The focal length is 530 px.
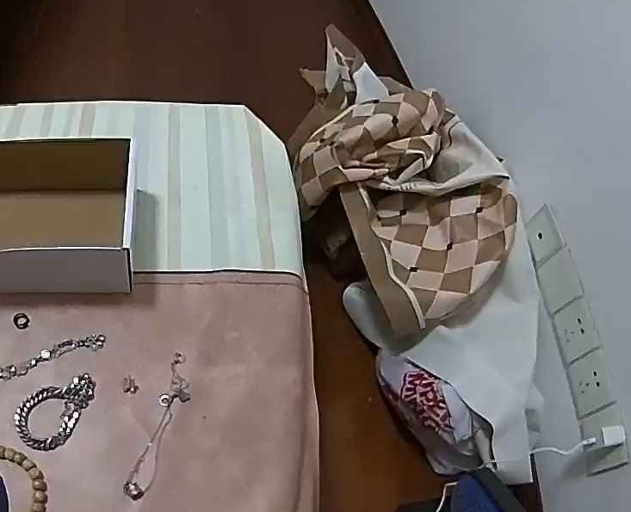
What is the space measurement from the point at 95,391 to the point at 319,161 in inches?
21.75

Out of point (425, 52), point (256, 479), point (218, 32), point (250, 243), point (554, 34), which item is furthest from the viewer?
point (218, 32)

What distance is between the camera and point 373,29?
1469mm

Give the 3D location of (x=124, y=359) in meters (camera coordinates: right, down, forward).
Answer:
(-0.149, 0.080, 0.390)

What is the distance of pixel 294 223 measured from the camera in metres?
0.508

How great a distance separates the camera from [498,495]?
95 millimetres

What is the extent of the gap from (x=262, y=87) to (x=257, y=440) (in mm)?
1048

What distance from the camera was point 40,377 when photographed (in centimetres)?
36.3

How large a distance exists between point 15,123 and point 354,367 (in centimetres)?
66.6

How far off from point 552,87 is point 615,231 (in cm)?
26.8

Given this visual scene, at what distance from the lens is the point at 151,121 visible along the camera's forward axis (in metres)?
0.531

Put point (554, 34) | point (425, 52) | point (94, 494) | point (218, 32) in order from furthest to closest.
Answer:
point (218, 32)
point (425, 52)
point (554, 34)
point (94, 494)

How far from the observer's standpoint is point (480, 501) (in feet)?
0.317

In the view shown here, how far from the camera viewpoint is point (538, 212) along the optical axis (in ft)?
2.808

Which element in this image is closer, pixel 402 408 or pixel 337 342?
pixel 402 408

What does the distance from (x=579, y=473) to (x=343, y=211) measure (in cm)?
57.6

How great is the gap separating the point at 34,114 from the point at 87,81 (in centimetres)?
73.6

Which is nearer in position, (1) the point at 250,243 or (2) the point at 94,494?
(2) the point at 94,494

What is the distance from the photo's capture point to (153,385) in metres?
0.386

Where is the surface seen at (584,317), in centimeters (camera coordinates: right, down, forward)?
(41.8, 8.0, 74.0)

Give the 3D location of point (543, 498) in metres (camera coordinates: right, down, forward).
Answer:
(0.406, 0.394, 0.781)

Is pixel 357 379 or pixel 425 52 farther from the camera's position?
pixel 425 52

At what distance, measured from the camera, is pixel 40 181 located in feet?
1.446
